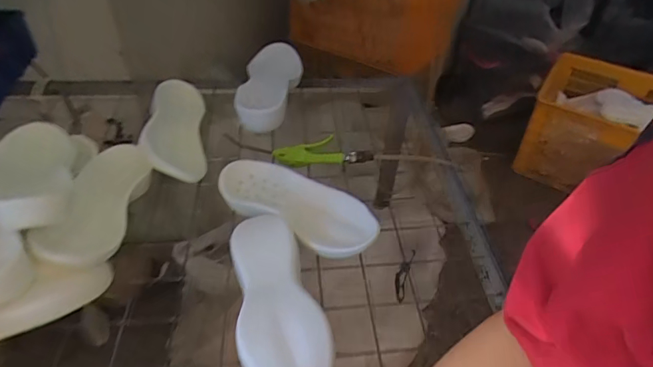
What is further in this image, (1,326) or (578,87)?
(578,87)

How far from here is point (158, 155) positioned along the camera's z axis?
723mm

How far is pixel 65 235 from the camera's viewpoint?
0.587 metres

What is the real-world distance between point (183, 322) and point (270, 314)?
22.90 inches

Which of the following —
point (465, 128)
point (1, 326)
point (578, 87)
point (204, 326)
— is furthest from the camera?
point (465, 128)

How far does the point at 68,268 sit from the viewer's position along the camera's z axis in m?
0.569

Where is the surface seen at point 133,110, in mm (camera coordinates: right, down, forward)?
(-465, -177, 1068)

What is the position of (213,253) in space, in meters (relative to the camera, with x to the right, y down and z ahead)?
(-0.303, 0.188, 1.192)

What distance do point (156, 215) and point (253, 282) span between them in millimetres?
897

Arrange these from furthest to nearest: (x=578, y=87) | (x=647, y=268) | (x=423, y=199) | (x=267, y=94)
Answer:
(x=578, y=87), (x=423, y=199), (x=267, y=94), (x=647, y=268)

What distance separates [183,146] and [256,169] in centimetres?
13.7

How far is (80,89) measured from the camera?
3.306ft

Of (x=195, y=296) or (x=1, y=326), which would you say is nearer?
(x=1, y=326)

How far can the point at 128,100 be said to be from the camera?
1047mm

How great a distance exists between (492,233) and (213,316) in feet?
3.449

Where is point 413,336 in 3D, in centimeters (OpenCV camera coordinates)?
(17.9, 31.6, 91.6)

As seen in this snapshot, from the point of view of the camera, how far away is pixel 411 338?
91.9 cm

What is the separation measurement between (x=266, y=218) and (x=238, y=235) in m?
0.053

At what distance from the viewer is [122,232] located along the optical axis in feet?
2.101

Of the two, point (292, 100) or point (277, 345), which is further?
point (292, 100)

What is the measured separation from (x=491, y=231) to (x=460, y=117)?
61.3cm

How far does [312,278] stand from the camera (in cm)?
64.4

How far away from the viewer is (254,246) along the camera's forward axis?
62.8 cm
